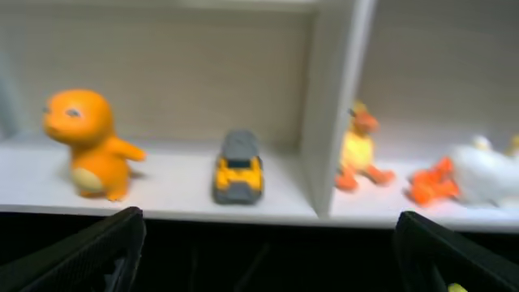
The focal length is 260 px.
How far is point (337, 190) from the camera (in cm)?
36.0
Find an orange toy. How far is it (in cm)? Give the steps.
Pixel: (78, 122)
Opposite edges: (55, 95), (126, 191)
Size in pixels = sqrt((126 - 55)^2 + (191 - 95)^2) = 119 px
Real size: about 13.3 cm
Depth = focal length * real size / size in pixels = 260 * 13.3 / 119 = 29.1 cm
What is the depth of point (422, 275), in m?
0.080
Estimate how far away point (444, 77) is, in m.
0.390
